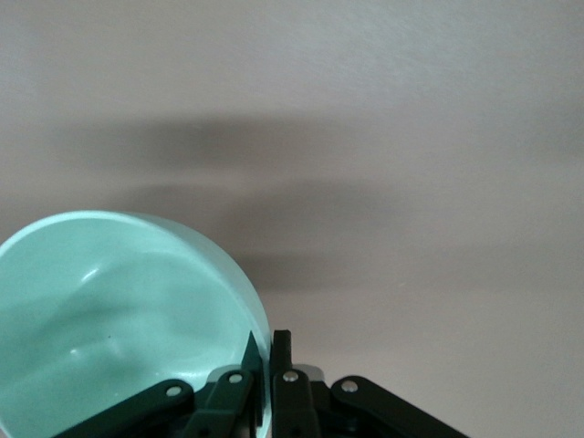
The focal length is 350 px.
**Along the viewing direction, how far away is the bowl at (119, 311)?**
around 17.5 cm

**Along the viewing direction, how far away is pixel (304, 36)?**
around 19.8 cm

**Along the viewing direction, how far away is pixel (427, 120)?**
around 21.1 cm

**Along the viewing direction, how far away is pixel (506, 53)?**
around 19.8 cm

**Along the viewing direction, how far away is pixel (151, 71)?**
around 20.6 cm

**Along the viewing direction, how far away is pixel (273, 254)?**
around 24.3 cm

